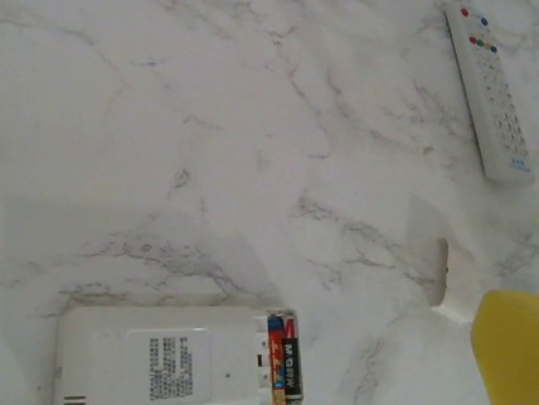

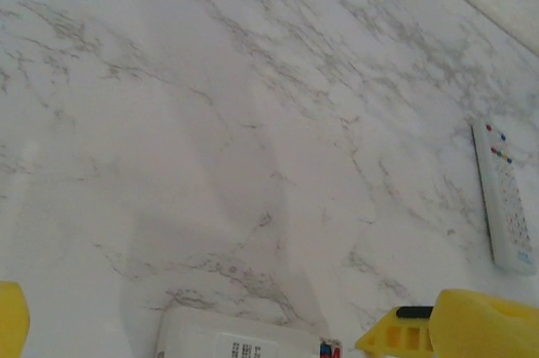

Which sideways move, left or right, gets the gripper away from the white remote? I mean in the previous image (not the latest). left
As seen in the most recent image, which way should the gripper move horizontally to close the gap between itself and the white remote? right
